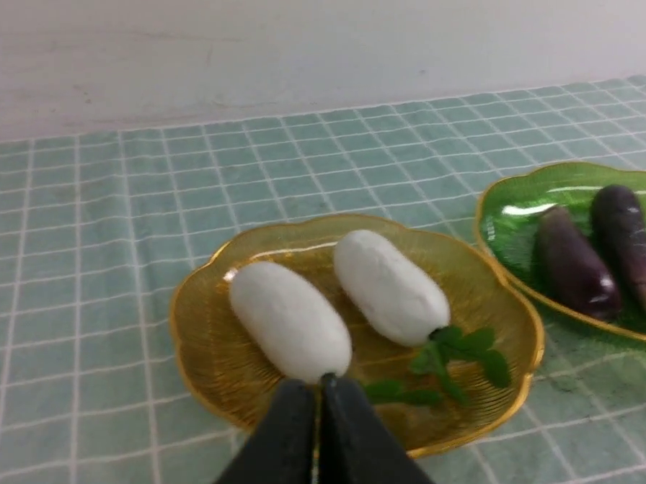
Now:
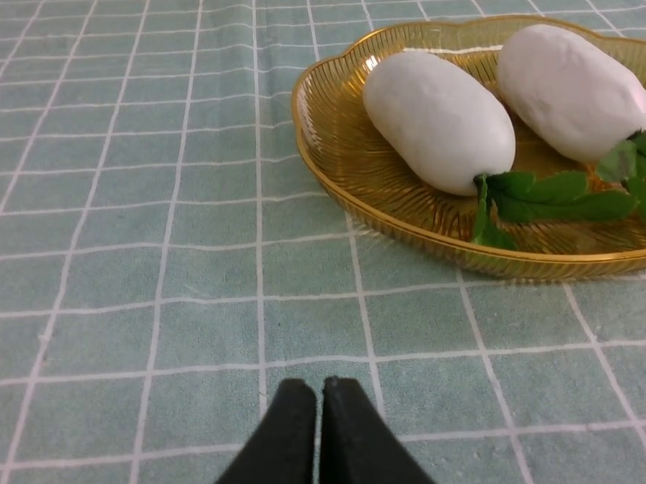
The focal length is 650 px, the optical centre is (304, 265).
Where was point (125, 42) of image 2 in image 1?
[11, 242]
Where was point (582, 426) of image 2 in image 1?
out of view
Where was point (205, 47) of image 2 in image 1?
[87, 243]
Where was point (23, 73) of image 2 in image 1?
out of view
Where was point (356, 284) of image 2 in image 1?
hidden
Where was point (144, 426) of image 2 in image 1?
out of view
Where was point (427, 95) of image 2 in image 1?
[280, 310]
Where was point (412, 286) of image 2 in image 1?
hidden
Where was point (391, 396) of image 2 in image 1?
out of view
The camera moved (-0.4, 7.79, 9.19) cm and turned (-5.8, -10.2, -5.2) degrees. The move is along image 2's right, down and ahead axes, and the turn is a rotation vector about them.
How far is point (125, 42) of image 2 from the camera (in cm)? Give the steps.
Same point in image 1: (11, 242)
Lens distortion: small
With the camera's turn undone = (11, 242) rotated by (5.8, 10.2, 5.2) degrees = (145, 159)
Disparity in y = 159 - 42 = 117 px
Pixels from centre = 159 - 265 = -106 px
Depth = (focal length * move down - pixels from centre * move ahead) / disparity = (650 * 7.79 - (-106) * 9.19) / 117 = (5063.5 - (-974.14)) / 117 = 6037.64 / 117 = 51.6 cm
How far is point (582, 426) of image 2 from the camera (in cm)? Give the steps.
Same point in image 1: out of view, so can't triangulate
Depth ≈ 24.9 cm
